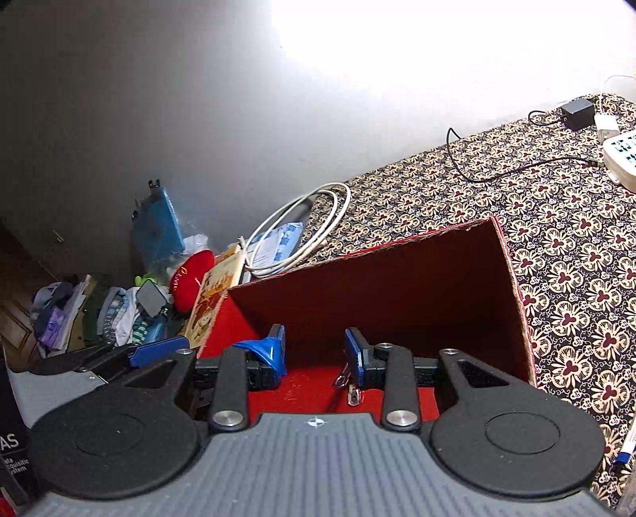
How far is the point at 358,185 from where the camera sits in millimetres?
577

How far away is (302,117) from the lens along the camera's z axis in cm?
53.8

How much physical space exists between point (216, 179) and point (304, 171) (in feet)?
0.750

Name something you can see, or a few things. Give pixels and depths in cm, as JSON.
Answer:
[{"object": "metal wrench", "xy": [353, 397], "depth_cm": 27.5}]

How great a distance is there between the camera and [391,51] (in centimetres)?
40.8

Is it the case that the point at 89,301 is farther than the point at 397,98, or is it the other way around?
the point at 89,301

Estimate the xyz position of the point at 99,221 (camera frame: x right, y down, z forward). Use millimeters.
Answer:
(-839, -138, 910)

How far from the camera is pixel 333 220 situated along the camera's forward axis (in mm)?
531

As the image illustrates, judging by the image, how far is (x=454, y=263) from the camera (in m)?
0.217

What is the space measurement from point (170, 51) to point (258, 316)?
57.6 centimetres

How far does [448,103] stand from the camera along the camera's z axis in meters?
0.448

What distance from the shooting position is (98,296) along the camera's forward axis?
23.88 inches

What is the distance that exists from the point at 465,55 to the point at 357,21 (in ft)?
0.642

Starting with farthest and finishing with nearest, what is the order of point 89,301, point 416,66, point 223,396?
point 89,301
point 416,66
point 223,396

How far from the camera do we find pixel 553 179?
0.295m

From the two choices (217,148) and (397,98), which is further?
(217,148)

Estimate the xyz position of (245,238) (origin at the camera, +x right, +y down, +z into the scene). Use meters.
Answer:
(-0.196, -0.053, 0.801)

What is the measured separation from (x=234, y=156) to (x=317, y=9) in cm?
37.4
